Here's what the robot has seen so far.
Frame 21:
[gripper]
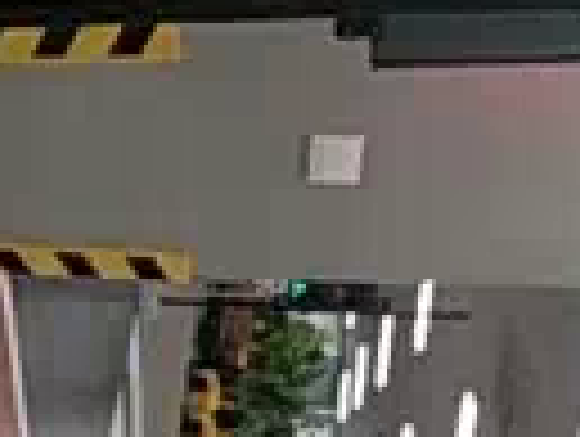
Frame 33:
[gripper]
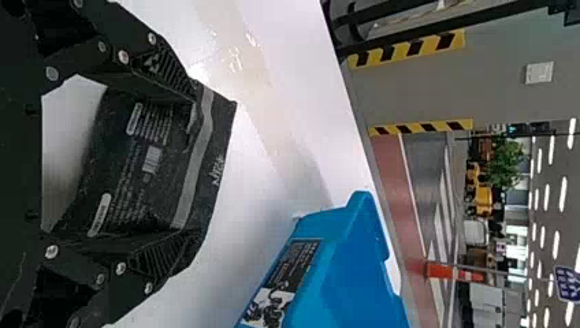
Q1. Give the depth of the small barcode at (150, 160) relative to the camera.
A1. approx. 0.15 meters

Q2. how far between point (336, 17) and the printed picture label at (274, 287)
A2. approx. 2.26 meters

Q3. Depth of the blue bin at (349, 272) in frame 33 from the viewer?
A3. approx. 0.38 meters

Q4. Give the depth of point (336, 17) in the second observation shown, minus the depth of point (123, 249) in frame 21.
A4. -0.51 meters

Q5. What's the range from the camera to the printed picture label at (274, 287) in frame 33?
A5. approx. 0.25 meters

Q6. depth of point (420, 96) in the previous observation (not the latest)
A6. approx. 2.43 meters

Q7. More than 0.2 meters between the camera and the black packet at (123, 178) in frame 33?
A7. nope

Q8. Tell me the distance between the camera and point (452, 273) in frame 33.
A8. approx. 4.44 meters

